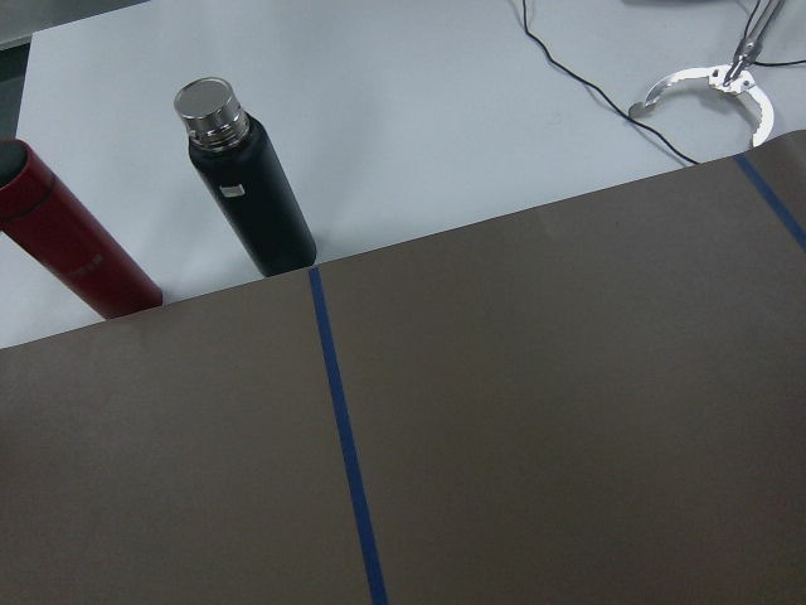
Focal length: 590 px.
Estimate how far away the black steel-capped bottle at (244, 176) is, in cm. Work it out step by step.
True size ≈ 6.0 cm
Opposite edges: (211, 193), (279, 159)
Size in pixels = √((279 - 211)² + (193 - 159)²) = 76 px
Depth = focal length × true size / size in pixels = 590 × 6.0 / 76 = 46.6 cm
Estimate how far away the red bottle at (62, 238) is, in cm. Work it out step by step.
True size ≈ 5.2 cm
Opposite edges: (38, 261), (89, 214)
Size in pixels = √((89 - 38)² + (261 - 214)²) = 69 px
Depth = focal length × true size / size in pixels = 590 × 5.2 / 69 = 44.5 cm
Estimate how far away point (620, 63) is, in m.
0.630
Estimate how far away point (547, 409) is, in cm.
40.6
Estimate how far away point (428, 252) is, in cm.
48.1
